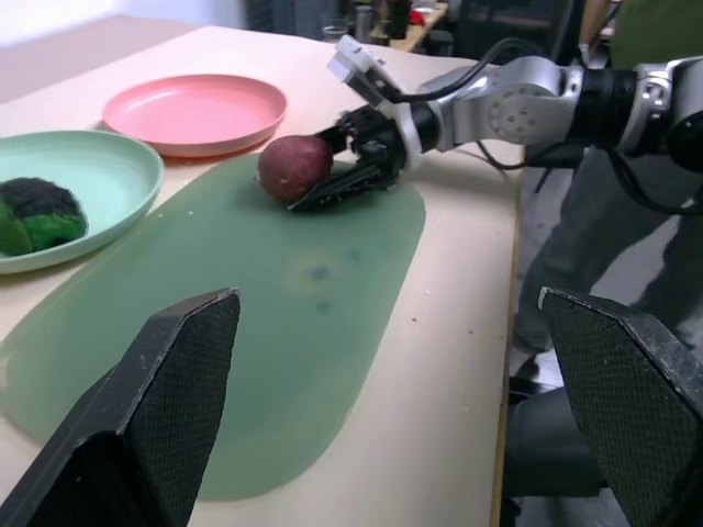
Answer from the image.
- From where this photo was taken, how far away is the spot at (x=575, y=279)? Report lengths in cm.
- 89.1 centimetres
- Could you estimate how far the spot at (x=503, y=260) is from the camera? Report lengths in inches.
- 12.7 inches
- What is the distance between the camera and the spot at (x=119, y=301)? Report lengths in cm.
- 27.3 centimetres
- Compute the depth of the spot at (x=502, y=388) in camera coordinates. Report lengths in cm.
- 24.1 centimetres
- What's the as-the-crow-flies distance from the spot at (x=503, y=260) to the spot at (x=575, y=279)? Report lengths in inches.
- 26.2 inches
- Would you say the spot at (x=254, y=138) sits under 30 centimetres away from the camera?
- no
